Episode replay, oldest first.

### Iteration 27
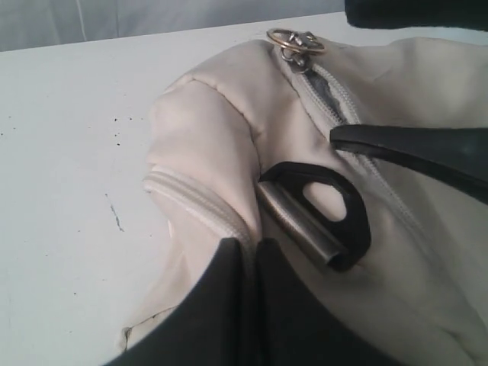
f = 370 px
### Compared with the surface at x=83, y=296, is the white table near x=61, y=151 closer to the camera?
no

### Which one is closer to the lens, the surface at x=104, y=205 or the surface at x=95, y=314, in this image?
the surface at x=95, y=314

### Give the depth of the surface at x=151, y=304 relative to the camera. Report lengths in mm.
approx. 276 millimeters

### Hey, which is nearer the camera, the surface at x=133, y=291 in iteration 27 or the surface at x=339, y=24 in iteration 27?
the surface at x=133, y=291 in iteration 27


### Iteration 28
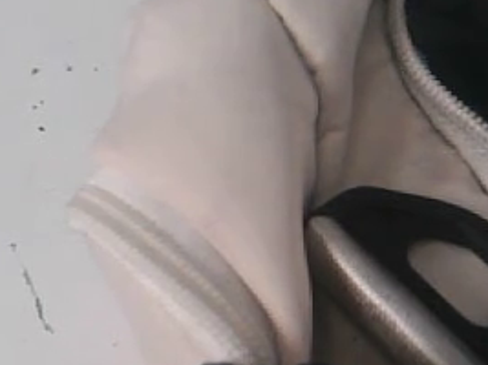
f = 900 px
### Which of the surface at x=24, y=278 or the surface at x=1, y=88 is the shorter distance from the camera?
the surface at x=24, y=278

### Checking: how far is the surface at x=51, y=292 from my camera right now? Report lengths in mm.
approx. 330 millimeters

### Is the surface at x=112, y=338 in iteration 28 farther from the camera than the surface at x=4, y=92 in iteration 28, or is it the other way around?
the surface at x=4, y=92 in iteration 28

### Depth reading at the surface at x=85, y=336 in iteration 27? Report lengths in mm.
approx. 263 millimeters


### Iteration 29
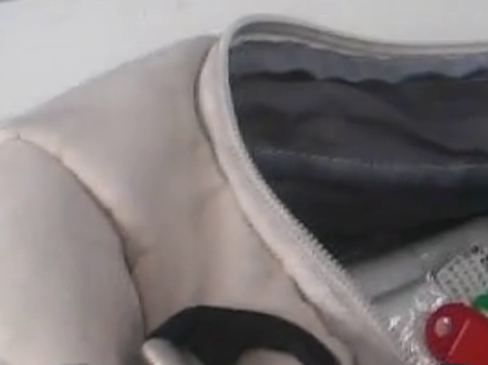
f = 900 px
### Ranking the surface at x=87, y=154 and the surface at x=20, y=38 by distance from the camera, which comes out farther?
the surface at x=20, y=38

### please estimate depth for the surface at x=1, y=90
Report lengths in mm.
approx. 494 millimeters

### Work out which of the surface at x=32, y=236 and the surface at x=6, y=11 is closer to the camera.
the surface at x=32, y=236

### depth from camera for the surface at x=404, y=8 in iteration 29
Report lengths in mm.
approx. 607 millimeters

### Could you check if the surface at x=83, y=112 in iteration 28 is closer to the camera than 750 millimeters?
yes

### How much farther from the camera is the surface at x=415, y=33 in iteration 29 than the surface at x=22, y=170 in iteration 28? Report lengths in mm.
223 millimeters

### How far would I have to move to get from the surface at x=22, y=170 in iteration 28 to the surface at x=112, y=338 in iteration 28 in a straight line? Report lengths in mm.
approx. 85 millimeters

